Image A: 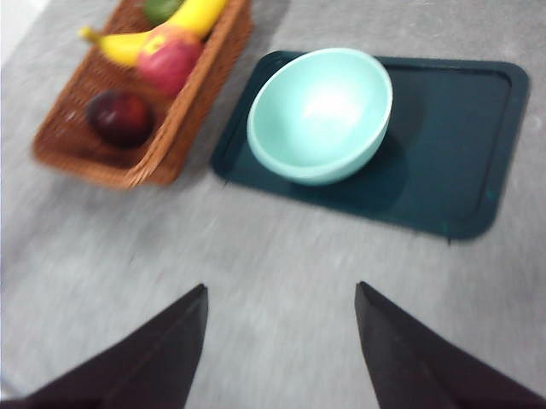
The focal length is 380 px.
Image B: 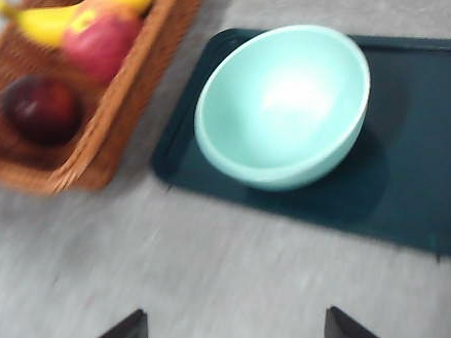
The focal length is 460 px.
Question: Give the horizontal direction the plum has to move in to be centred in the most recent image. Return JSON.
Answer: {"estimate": "right"}

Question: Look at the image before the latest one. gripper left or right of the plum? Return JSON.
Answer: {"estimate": "right"}

